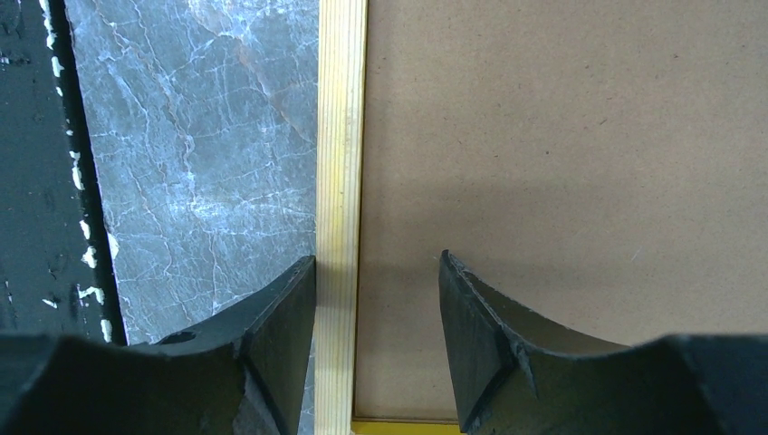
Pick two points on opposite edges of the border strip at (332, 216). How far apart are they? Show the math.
Physical size ≈ 1.5 cm
Opposite edges: (317, 216), (359, 218)
Apparent size = √((359 − 317)² + (218 − 216)²) = 42 px
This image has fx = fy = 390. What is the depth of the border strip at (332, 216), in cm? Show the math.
Distance from the camera = focal length × physical size ÷ apparent size = 390 × 1.5 ÷ 42 = 13.9 cm
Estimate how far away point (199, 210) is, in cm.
15.8
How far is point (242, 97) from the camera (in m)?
0.15
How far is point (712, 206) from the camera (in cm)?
14.9
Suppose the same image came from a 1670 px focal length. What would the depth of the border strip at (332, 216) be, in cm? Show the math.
Distance from the camera = focal length × physical size ÷ apparent size = 1670 × 1.5 ÷ 42 = 59.6 cm
